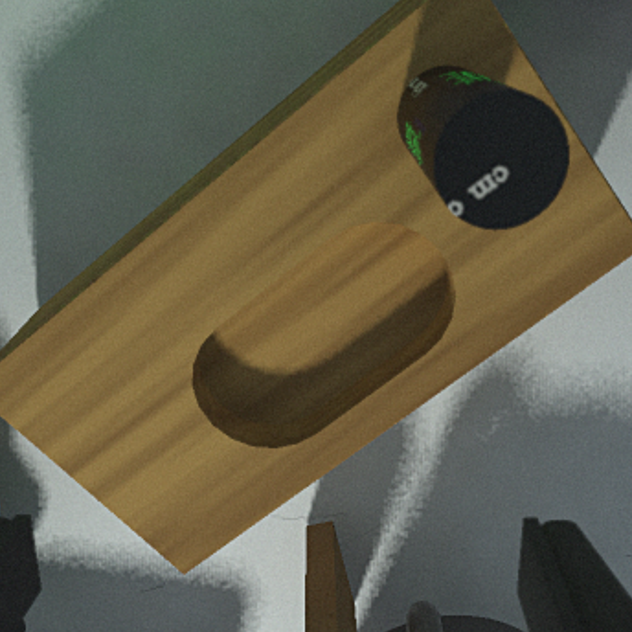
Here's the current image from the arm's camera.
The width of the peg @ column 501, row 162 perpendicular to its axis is 0.7 inches.
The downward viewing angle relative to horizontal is 69°.
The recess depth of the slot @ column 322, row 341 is 0.4 inches.
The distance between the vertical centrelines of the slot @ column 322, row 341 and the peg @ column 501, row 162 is 2.1 inches.
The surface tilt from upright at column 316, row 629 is 0°.
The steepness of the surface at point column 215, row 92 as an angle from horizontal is 0°.
